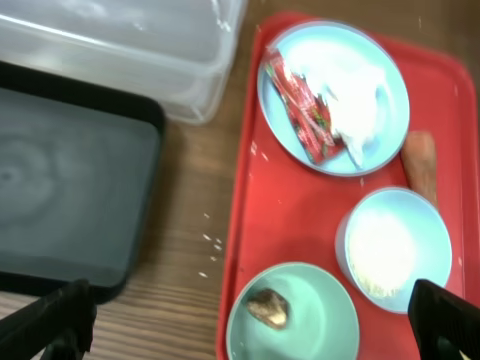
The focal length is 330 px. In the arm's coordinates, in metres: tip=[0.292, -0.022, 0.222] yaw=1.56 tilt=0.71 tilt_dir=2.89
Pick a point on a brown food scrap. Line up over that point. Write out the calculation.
Brown food scrap: at (268, 306)
Spot straight below the gripper: (203, 266)
Gap right in the picture ≈ 0.057 m
Gap up in the picture ≈ -0.033 m
Picture right, in the arm's axes = (cos(yaw), sin(yaw)) = (cos(1.56), sin(1.56)) = (0.011, 1.000)
Picture up, in the arm's axes = (-sin(yaw), cos(yaw)) = (-1.000, 0.011)
Move = gap right × picture right + gap up × picture up = 0.057 × (0.011, 1.000) + (-0.033) × (-1.000, 0.011) = (0.034, 0.057) m
Target = tip + move = (0.292, -0.022) + (0.034, 0.057) = (0.326, 0.035) m
Length of the move = √(0.034² + 0.057²) = 0.066 m
Lined up before moving (within 0.02 m)? 0.066 ≥ 0.02, so no
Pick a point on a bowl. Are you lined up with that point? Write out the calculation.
Bowl: at (319, 336)
Spot straight below the gripper: (203, 266)
Gap right in the picture ≈ 0.117 m
Gap up in the picture ≈ -0.067 m
Picture right, in the arm's axes = (cos(yaw), sin(yaw)) = (cos(1.56), sin(1.56)) = (0.011, 1.000)
Picture up, in the arm's axes = (-sin(yaw), cos(yaw)) = (-1.000, 0.011)
Move = gap right × picture right + gap up × picture up = 0.117 × (0.011, 1.000) + (-0.067) × (-1.000, 0.011) = (0.068, 0.116) m
Target = tip + move = (0.292, -0.022) + (0.068, 0.116) = (0.360, 0.094) m
Length of the move = √(0.068² + 0.116²) = 0.134 m
Lined up (within 0.02 m)? 0.134 ≥ 0.02, so no
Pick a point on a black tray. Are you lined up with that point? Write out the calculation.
Black tray: at (48, 139)
Spot straight below the gripper: (203, 266)
Gap right in the picture ≈ -0.153 m
Gap up in the picture ≈ 0.116 m
Picture right, in the arm's axes = (cos(yaw), sin(yaw)) = (cos(1.56), sin(1.56)) = (0.011, 1.000)
Picture up, in the arm's axes = (-sin(yaw), cos(yaw)) = (-1.000, 0.011)
Move = gap right × picture right + gap up × picture up = -0.153 × (0.011, 1.000) + 0.116 × (-1.000, 0.011) = (-0.118, -0.152) m
Target = tip + move = (0.292, -0.022) + (-0.118, -0.152) = (0.174, -0.174) m
Length of the move = √((-0.118)² + (-0.152)²) = 0.192 m
Lined up (within 0.02 m)? 0.192 ≥ 0.02, so no
